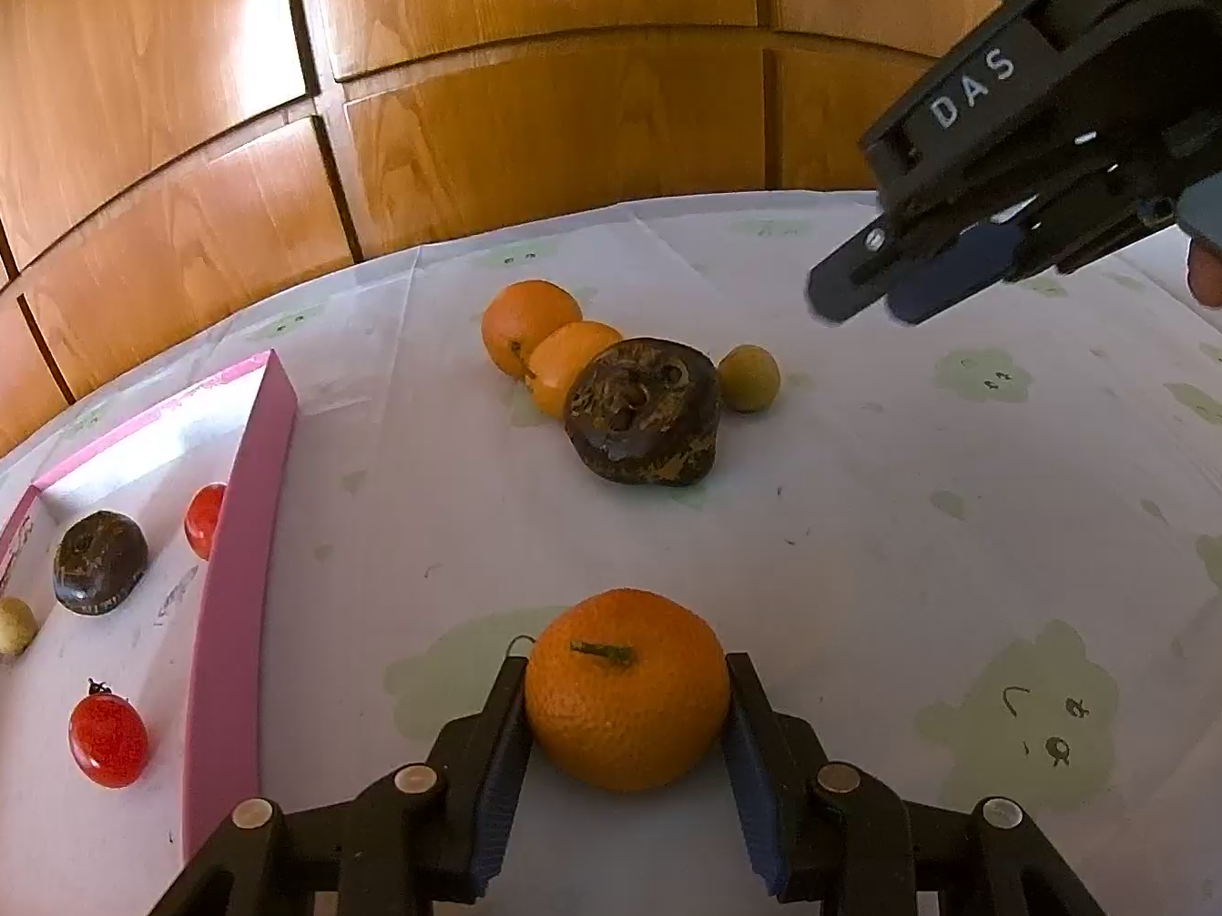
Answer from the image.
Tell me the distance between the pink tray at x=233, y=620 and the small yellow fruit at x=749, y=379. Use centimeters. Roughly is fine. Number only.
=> 18
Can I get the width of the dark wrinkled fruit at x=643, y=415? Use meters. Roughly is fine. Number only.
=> 0.05
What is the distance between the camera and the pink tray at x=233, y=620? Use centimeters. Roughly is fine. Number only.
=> 12
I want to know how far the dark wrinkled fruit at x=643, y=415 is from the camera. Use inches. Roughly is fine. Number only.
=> 6
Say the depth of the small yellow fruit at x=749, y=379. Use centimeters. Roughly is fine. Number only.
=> 19
